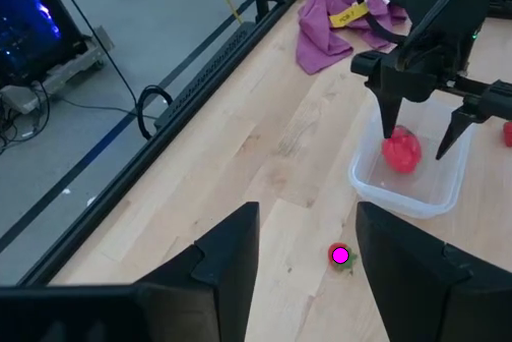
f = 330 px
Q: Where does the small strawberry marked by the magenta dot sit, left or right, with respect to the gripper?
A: right
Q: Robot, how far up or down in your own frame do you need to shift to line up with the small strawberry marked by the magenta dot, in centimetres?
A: down by 16.6 centimeters
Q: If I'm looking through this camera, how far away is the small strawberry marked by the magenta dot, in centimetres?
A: approximately 36.2 centimeters
